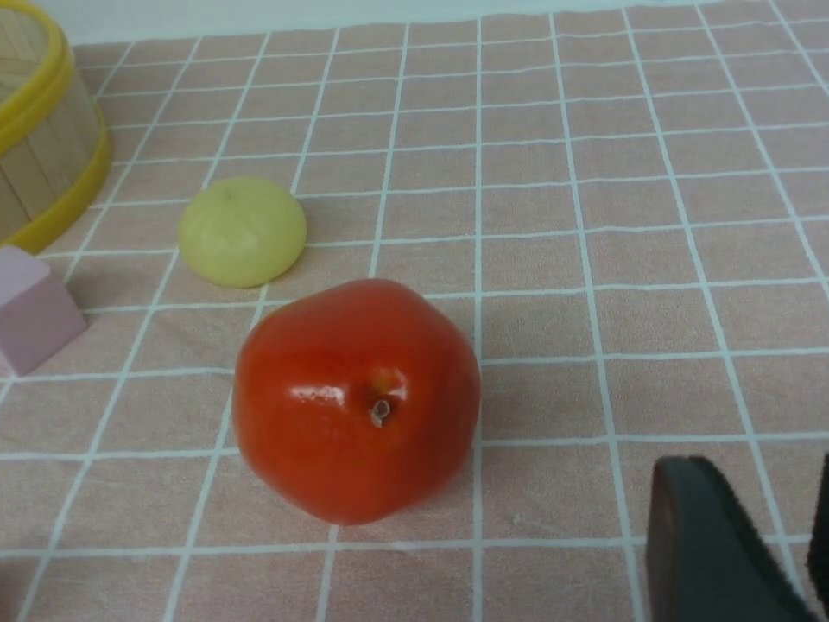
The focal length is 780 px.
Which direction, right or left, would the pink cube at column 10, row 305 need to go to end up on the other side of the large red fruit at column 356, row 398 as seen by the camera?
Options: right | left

right

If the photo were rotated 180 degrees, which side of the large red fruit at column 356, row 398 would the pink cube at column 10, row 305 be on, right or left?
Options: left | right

right

